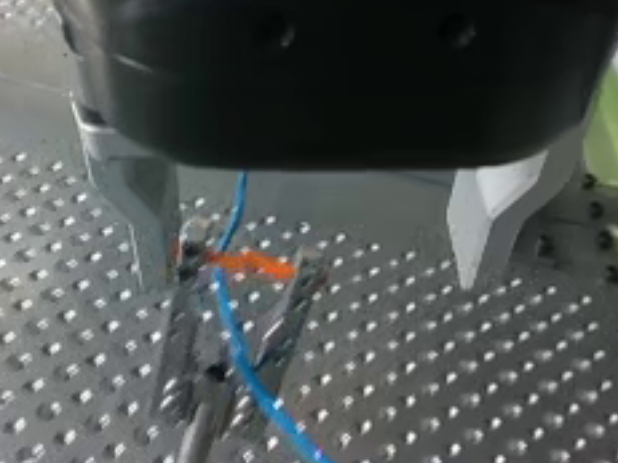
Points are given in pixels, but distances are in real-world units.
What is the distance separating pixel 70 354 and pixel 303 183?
0.183m

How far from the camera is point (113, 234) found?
1.331ft

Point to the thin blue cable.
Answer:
[274,405]

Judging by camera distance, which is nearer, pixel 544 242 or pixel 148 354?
pixel 148 354

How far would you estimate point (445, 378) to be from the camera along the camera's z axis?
1.288 feet

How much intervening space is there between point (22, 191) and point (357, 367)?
0.193 metres

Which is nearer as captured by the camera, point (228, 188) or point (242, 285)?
point (242, 285)

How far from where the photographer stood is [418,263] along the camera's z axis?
0.447m

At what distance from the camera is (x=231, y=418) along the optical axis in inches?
8.20

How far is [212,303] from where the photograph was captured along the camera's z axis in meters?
0.386

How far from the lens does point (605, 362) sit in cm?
42.3

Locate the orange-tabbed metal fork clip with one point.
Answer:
(258, 266)

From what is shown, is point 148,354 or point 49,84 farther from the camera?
point 49,84

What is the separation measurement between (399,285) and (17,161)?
21.4 centimetres

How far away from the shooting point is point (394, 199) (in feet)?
1.590

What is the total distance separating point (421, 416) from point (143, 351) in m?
0.127

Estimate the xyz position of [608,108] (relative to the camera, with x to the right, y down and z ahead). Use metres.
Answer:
(0.227, -0.094, 0.635)

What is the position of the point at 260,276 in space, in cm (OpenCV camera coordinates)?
(-2.4, 2.3, 40.8)

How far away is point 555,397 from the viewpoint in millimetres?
398
